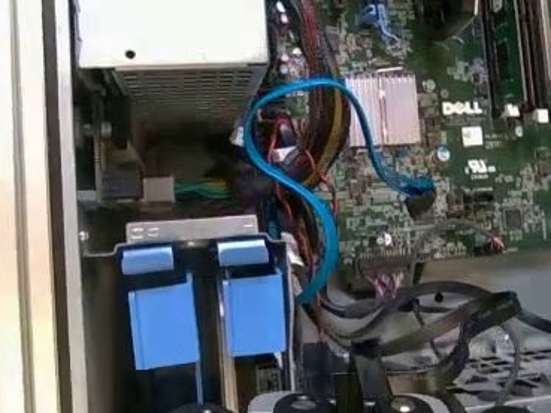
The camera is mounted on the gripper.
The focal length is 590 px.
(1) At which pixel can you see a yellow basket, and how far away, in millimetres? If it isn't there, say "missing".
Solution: missing
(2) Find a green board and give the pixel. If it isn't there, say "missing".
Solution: (517, 120)
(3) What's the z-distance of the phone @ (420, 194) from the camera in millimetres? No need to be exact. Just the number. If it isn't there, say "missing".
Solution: missing
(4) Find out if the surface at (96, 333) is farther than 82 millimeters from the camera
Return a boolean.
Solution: True
